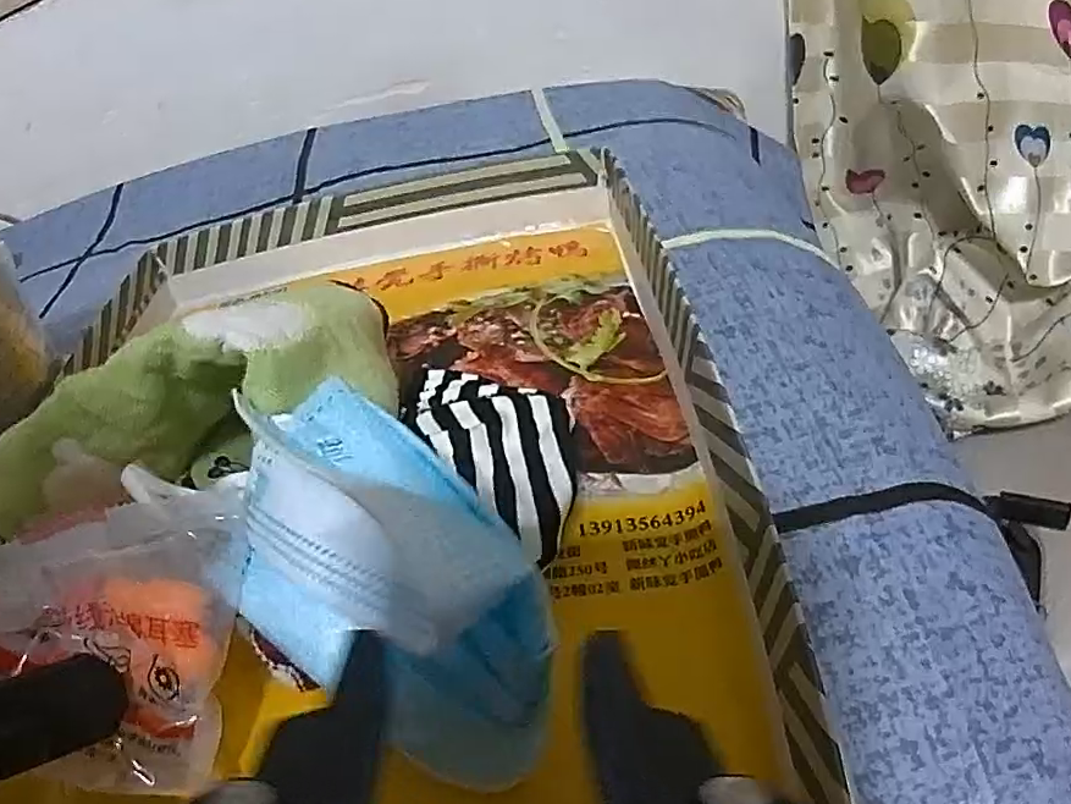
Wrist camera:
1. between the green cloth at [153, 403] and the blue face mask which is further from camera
I think the green cloth.
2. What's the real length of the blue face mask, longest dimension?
Best guess, 0.078 m.
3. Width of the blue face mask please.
Something like 0.048 m.
